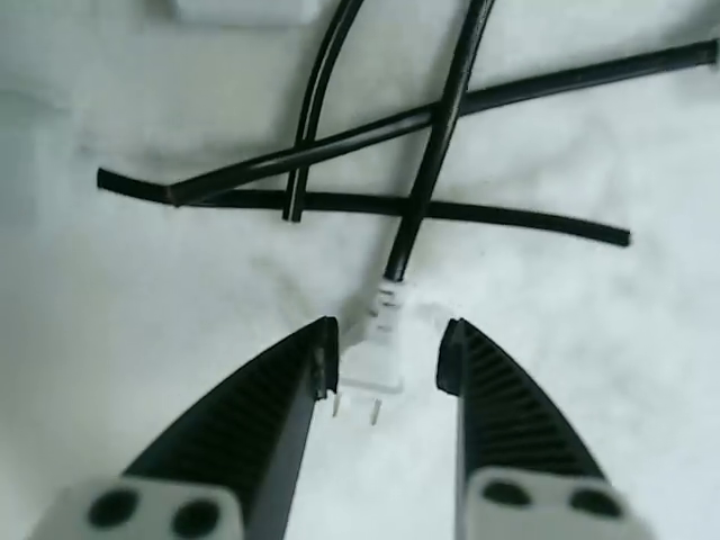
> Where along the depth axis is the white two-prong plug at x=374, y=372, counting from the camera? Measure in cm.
16.9
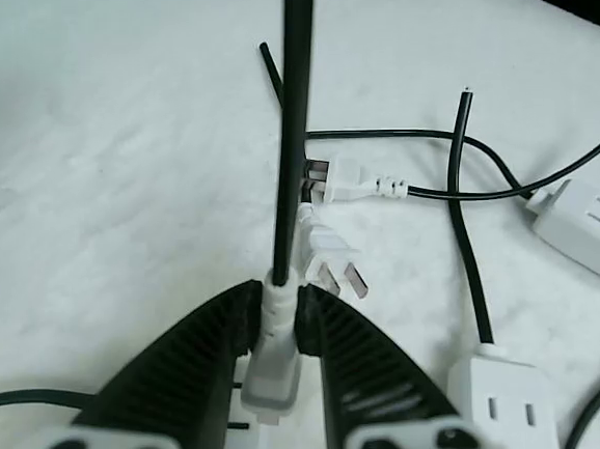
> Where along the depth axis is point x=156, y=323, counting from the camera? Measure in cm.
19.1
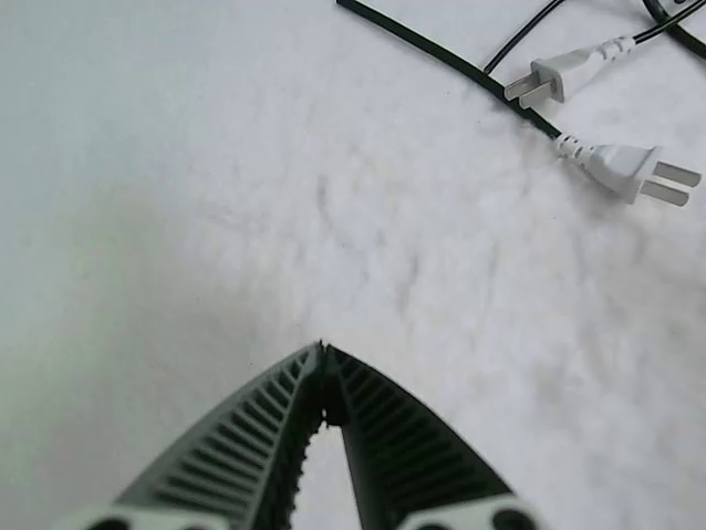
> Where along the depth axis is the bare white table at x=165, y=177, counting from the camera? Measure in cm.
20.3
